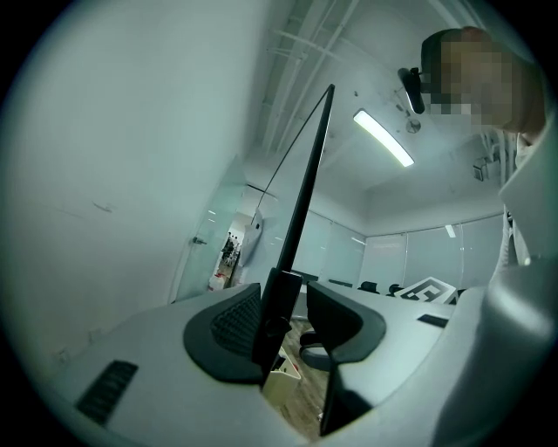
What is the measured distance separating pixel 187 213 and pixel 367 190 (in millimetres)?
3729

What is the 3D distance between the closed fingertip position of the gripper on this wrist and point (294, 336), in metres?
2.30

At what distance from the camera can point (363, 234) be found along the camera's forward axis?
2933 mm

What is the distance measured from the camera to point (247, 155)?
2.48 m

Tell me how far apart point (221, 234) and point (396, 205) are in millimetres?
3685

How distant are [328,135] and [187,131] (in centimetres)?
223.0

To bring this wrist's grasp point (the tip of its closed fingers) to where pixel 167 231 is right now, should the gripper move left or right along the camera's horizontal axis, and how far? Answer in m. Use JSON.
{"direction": "left", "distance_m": 0.936}

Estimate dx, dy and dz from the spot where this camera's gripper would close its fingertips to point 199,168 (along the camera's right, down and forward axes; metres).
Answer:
(-0.754, -0.529, 0.946)

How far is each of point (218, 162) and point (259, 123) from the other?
142.4 cm

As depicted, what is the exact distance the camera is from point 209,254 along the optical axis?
1.89m

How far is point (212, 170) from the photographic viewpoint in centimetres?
132.6

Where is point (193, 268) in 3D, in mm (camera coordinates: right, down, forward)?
(-1162, 646, 1532)

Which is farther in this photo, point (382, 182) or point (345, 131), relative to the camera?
point (382, 182)

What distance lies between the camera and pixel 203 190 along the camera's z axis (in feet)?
4.28

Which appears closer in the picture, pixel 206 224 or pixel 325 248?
pixel 206 224

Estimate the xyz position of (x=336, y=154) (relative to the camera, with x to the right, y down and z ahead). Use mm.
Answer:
(1081, -1273, 2290)

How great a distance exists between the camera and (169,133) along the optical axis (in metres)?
0.54

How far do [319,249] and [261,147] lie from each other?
2477 millimetres

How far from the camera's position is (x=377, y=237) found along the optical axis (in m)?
2.68

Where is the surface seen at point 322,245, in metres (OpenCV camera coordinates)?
(0.868, 0.523, 2.633)

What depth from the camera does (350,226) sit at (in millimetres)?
2881

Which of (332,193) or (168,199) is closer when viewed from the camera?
(168,199)

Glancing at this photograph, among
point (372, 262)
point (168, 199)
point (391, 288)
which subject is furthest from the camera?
point (372, 262)

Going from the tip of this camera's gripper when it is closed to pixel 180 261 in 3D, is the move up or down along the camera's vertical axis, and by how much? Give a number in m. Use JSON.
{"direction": "down", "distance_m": 0.409}

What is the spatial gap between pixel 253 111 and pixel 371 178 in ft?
9.10

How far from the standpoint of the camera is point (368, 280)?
8.028 feet

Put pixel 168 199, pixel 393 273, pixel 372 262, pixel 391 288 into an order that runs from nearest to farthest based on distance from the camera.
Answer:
pixel 168 199, pixel 391 288, pixel 393 273, pixel 372 262
